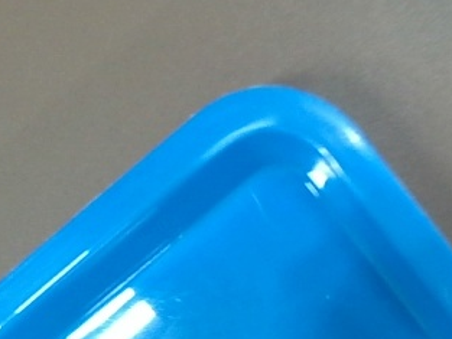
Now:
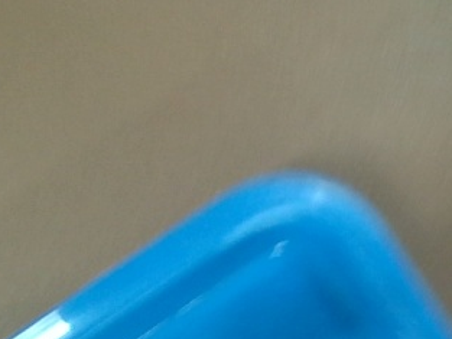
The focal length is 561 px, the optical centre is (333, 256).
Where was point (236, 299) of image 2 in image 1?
[233, 226]
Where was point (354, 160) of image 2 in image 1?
[339, 75]
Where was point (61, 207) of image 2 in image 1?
[59, 149]
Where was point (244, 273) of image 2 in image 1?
[239, 199]
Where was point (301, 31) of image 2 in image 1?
out of view
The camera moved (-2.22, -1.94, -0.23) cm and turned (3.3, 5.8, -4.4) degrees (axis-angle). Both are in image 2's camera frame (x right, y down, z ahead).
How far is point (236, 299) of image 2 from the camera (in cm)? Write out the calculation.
Match in image 1: (233, 226)
Lens distortion: small
Without the rotation = (233, 226) rotated by (-3.3, -5.8, 4.4) degrees = (175, 248)
Disparity in x = 175 - 236 = -61 px
Pixels from centre = 175 - 333 = -158 px
Depth = (focal length * move right - pixels from centre * move ahead) / disparity = (561 * (-2.22) - (-158) * (-0.23)) / (-61) = (-1245.42 - 36.34) / (-61) = -1281.76 / (-61) = 21.0 cm
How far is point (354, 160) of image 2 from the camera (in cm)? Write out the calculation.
Match in image 1: (339, 75)
Lens distortion: small
Without the rotation = (339, 75) rotated by (-3.3, -5.8, 4.4) degrees = (295, 108)
Disparity in x = 295 - 354 = -59 px
Pixels from centre = 295 - 333 = -38 px
Depth = (focal length * move right - pixels from centre * move ahead) / disparity = (561 * (-2.22) - (-38) * (-0.23)) / (-59) = (-1245.42 - 8.74) / (-59) = -1254.16 / (-59) = 21.3 cm
